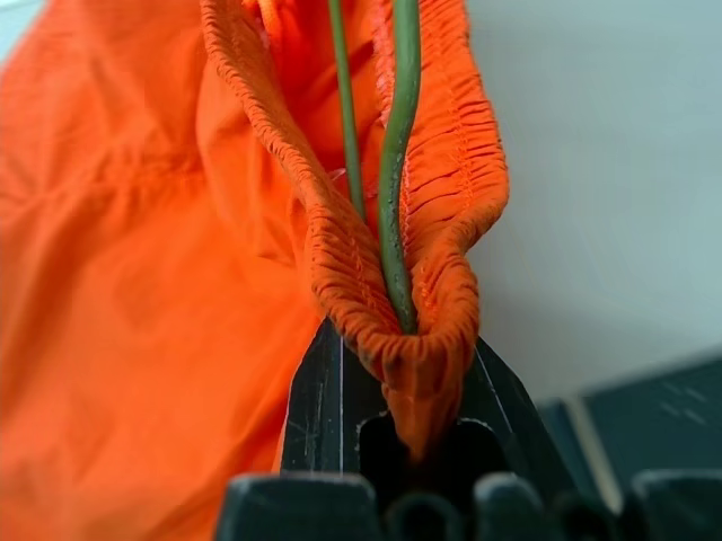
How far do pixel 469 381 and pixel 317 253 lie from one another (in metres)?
0.029

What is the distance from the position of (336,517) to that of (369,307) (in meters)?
0.030

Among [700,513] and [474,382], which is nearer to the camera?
[700,513]

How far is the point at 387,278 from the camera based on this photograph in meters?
0.073

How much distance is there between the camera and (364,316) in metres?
0.065

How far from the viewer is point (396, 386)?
61 mm

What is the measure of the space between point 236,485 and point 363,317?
0.090 ft

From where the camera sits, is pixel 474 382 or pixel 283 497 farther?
pixel 474 382

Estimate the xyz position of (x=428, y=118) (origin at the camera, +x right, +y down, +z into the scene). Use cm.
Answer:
(1.7, -3.4, 10.4)

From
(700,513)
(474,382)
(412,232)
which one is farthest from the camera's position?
(412,232)

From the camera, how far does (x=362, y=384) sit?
63mm

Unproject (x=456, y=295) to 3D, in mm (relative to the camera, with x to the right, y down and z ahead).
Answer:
(15, 4, 64)

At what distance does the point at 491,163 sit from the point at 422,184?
0.047ft

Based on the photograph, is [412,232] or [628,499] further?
[412,232]

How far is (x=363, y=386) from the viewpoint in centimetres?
6.3

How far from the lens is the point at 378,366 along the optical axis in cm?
6.2

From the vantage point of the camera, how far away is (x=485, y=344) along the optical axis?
0.223ft

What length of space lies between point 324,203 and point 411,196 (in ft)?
0.090

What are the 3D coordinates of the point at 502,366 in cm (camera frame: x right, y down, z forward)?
(2.3, 1.5, 6.8)

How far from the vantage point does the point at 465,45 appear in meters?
0.107

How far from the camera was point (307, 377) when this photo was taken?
0.213 feet

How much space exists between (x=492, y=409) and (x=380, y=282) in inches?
0.99

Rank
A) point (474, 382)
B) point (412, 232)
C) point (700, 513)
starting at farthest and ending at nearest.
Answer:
point (412, 232)
point (474, 382)
point (700, 513)
